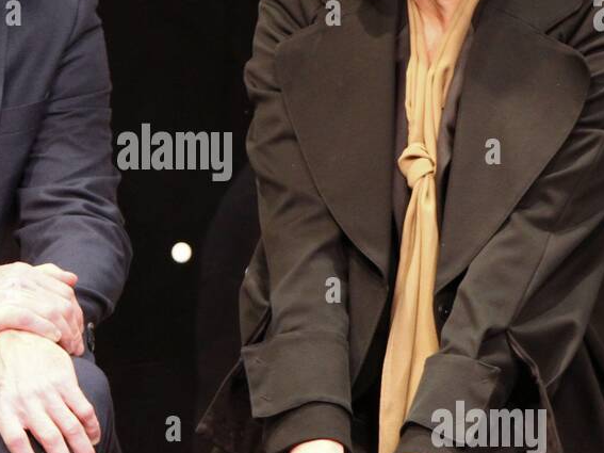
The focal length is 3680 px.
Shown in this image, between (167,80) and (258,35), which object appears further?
(167,80)

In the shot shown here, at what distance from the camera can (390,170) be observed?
519 centimetres

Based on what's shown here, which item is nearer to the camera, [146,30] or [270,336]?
[270,336]

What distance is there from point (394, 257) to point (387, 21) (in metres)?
0.38

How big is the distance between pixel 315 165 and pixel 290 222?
0.29ft

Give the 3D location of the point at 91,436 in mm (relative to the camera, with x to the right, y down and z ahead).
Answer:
(-273, 272, 4761)

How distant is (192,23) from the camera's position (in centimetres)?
674

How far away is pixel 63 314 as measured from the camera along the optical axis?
488cm

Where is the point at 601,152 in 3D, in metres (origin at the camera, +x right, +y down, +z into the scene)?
(0.41, -0.10, 5.10)

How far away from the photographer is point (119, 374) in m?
6.81

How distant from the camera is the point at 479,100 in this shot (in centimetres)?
514

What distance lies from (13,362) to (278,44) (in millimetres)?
867

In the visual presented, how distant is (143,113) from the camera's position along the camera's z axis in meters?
6.75

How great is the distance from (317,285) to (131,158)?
1.81 m

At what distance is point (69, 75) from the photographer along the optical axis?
557cm

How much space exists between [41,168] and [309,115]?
472 millimetres

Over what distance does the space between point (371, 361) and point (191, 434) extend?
1.72m

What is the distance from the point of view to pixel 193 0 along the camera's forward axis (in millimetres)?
6733

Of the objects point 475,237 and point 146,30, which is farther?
point 146,30

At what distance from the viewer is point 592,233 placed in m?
5.16

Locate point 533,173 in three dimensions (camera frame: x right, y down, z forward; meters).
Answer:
(0.32, -0.07, 5.04)
